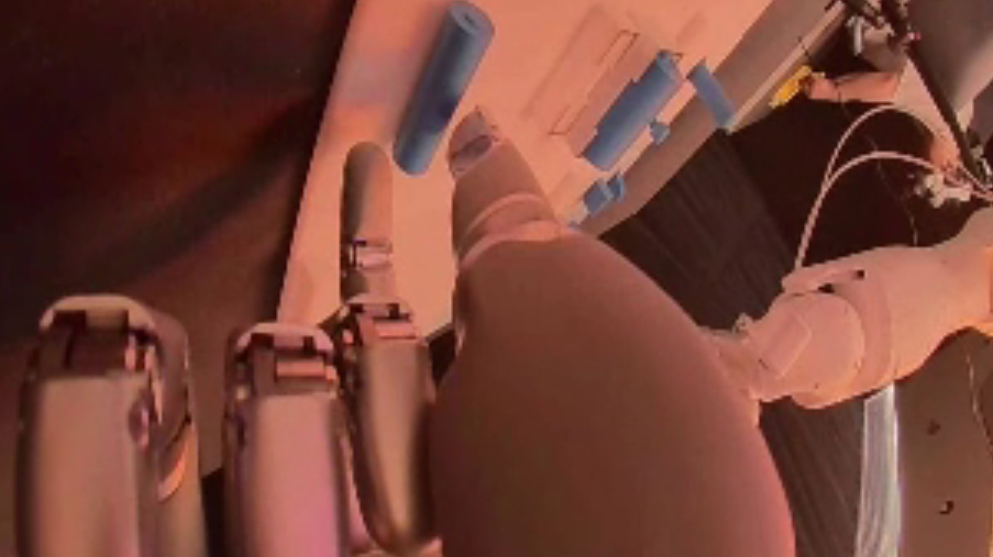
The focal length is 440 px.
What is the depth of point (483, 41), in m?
0.110
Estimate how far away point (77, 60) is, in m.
0.063
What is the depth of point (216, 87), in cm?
9.2
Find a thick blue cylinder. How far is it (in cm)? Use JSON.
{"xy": [466, 34], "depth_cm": 10.8}
